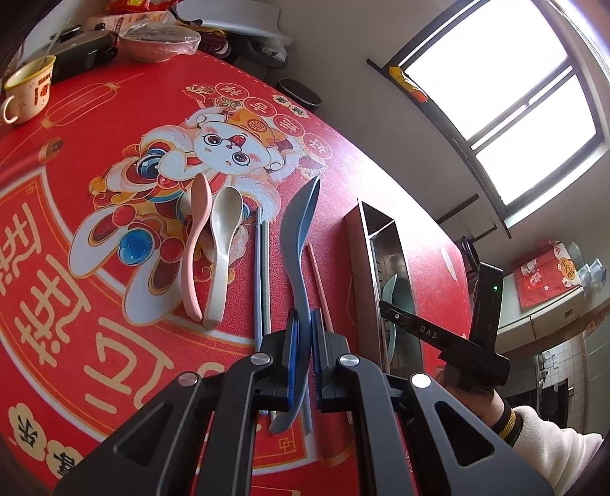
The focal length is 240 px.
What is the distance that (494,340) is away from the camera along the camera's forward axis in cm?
14.7

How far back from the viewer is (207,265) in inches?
8.36

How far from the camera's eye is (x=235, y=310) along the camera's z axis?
0.684 ft

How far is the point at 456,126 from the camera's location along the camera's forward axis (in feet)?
3.403

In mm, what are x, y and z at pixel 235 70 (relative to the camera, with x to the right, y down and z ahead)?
(-169, -459, 436)

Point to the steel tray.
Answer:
[376, 244]

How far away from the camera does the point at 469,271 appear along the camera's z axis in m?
1.123

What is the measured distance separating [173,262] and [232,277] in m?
0.060

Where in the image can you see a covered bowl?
(160, 42)

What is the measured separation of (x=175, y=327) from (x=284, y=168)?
272mm

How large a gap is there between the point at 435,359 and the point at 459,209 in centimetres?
132.0

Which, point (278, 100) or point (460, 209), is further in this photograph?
point (460, 209)

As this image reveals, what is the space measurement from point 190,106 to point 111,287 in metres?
0.308

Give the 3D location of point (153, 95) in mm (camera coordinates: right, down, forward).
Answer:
(-245, -259, 261)

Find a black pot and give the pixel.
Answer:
(76, 48)

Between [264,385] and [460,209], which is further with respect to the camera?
[460,209]

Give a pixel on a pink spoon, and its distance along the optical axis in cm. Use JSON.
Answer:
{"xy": [188, 259], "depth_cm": 18.3}

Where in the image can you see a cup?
[29, 90]

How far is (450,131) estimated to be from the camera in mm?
1030

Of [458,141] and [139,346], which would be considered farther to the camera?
[458,141]

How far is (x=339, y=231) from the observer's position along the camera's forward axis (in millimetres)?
347

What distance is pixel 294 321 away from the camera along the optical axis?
0.105 m

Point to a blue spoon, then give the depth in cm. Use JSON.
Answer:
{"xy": [301, 233], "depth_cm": 11.9}
